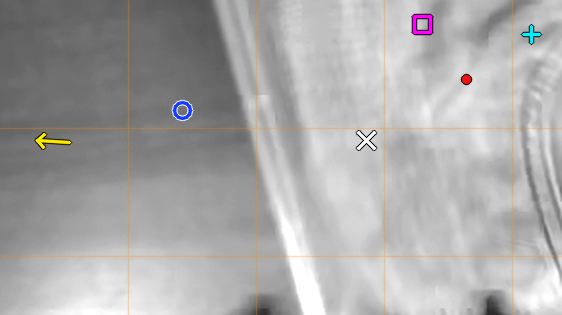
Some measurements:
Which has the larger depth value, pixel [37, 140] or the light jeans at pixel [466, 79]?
pixel [37, 140]
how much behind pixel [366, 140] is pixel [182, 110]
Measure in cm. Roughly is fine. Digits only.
14
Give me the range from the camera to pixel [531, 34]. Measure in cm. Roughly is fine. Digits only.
18
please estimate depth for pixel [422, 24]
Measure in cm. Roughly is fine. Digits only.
20
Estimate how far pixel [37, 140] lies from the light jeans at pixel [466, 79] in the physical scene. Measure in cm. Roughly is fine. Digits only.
29
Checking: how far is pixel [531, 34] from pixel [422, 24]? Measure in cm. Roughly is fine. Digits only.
4
